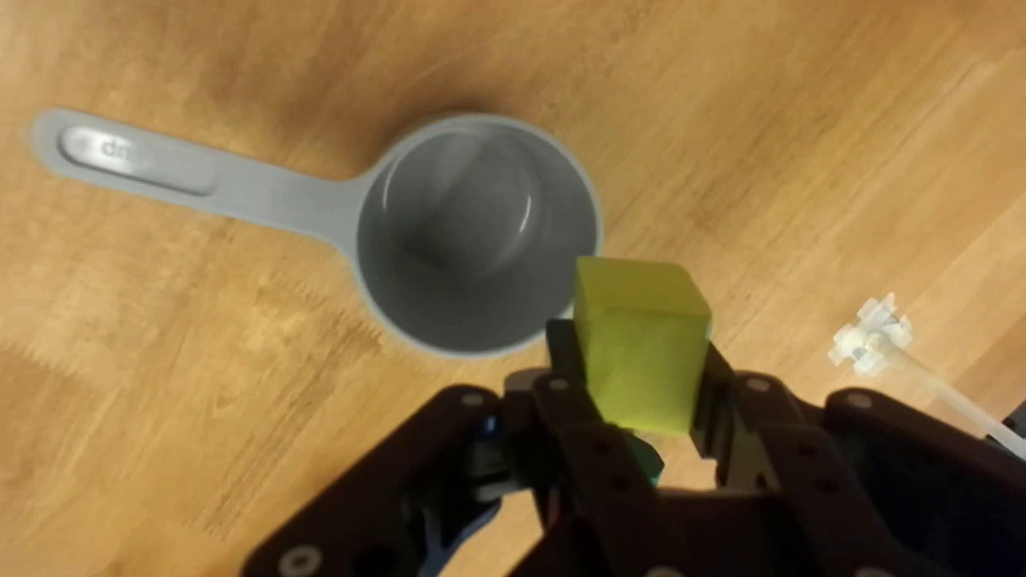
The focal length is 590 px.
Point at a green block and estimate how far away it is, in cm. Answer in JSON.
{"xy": [643, 317], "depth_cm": 13.6}
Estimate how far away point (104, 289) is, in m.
0.23
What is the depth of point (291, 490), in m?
0.29
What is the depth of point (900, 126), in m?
0.29
